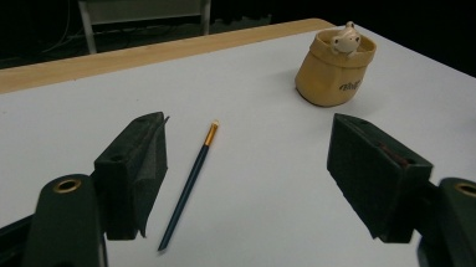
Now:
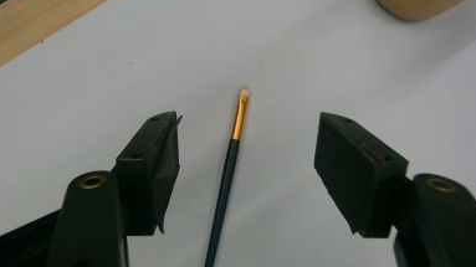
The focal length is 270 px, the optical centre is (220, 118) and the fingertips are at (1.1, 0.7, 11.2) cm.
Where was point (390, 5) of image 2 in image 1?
[308, 96]
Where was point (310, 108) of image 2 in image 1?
[261, 142]
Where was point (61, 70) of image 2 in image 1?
[84, 95]
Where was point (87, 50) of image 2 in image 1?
[107, 89]
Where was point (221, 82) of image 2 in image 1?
[200, 117]
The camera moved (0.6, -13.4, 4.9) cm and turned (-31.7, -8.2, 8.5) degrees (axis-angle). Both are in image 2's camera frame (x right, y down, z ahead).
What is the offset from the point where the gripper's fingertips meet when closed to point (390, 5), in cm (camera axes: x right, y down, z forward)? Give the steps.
In image 1: (308, 96)
Lens distortion: small
Without the rotation = (308, 96) rotated by (31.7, 8.2, -8.5) degrees = (365, -112)
Disparity in y = -112 - 5 = -117 px
Pixels from centre = -112 - 118 = -230 px
Depth = (focal length * move down - pixels from centre * move ahead) / disparity = (270 * (-13.4) - (-230) * 4.9) / (-117) = (-3618 - (-1127)) / (-117) = -2491 / (-117) = 21.3 cm
Right of the camera ≈ 13.6 cm
Down from the camera ≈ -9.1 cm
From the fingertips = (right, down, depth) - fingertips = (13.6, -9.1, 21.3) - (1.1, 0.7, 11.2) = (12.5, -9.8, 10.1) cm
Between the fingers? no
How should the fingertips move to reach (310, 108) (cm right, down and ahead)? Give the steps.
In image 1: (261, 142)
Lens distortion: small
Without the rotation = (261, 142) rotated by (31.7, 8.2, -8.5) degrees = (301, -30)
Disparity in y = -30 - 108 = -138 px
Pixels from centre = -30 - 118 = -148 px
Depth = (focal length * move down - pixels from centre * move ahead) / disparity = (270 * (-13.4) - (-148) * 4.9) / (-138) = (-3618 - (-725.2)) / (-138) = -2892.8 / (-138) = 21.0 cm
Right of the camera = (x - centre x) * depth / focal length = (310 - 220) * 21.0 / 270 = 7.0 cm
Down from the camera = (y - centre y) * depth / focal length = (108 - 118) * 21.0 / 270 = -0.8 cm
From the fingertips = (right, down, depth) - fingertips = (7.0, -0.8, 21.0) - (1.1, 0.7, 11.2) = (5.9, -1.5, 9.8) cm
Between the fingers? no
